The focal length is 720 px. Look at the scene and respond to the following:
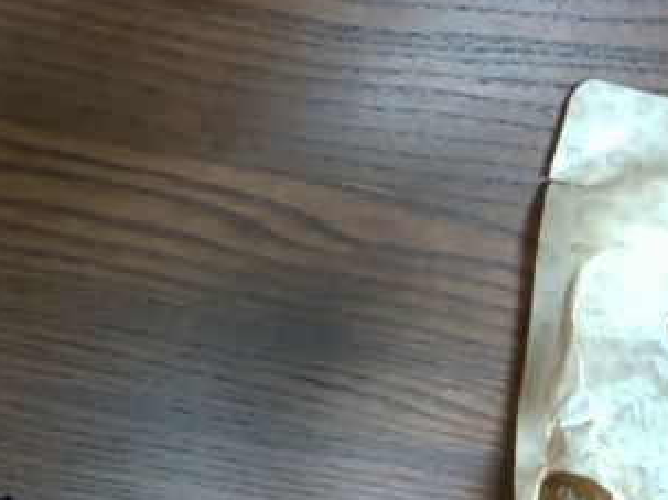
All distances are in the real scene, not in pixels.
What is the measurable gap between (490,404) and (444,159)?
0.074 meters

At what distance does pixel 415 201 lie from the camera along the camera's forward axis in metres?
0.193

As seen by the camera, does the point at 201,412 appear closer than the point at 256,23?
No

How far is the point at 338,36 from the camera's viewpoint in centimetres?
18.2

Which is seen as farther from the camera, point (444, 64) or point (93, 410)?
point (93, 410)

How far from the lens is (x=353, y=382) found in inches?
8.15

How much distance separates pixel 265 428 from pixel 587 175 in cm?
11.5

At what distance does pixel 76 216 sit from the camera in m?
0.191

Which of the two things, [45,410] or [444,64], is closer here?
[444,64]

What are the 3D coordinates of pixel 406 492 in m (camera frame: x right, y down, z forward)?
(0.022, 0.074, 0.217)

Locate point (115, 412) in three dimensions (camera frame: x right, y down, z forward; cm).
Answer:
(-6.3, 4.7, 20.7)

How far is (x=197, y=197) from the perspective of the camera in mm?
191

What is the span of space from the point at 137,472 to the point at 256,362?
51 mm

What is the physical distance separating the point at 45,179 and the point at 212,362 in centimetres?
6.7

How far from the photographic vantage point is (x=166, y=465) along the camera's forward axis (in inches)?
8.37

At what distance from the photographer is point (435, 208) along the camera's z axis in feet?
0.636

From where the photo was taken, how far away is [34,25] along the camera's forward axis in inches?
7.03

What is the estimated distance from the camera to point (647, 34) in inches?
7.24

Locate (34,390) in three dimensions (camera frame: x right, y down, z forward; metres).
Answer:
(-0.086, 0.040, 0.205)

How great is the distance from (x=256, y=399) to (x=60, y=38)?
110 mm

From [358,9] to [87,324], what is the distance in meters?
0.112
